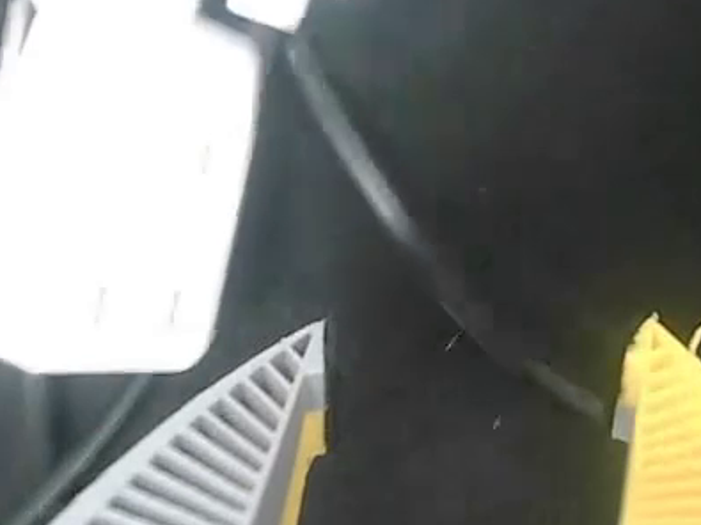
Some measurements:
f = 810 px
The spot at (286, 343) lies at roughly 4.7 inches from the camera.
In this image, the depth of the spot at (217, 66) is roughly 4.5 inches.
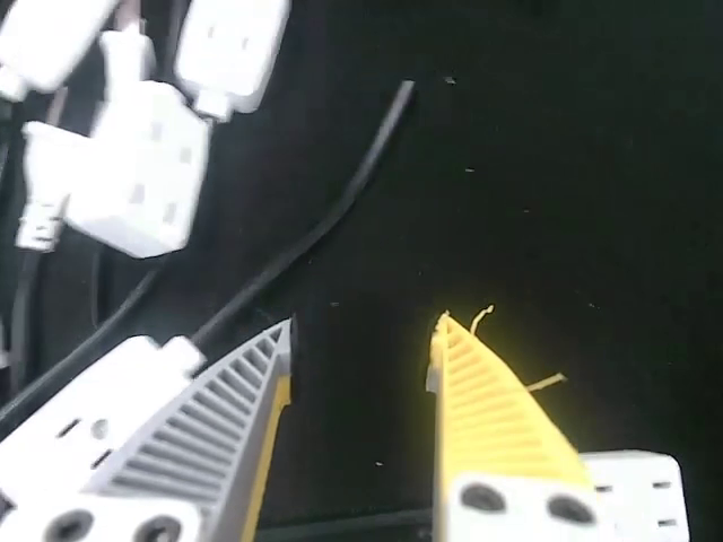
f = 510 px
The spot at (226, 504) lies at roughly 3.0 inches from the camera.
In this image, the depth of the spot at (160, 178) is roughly 6.2 inches.
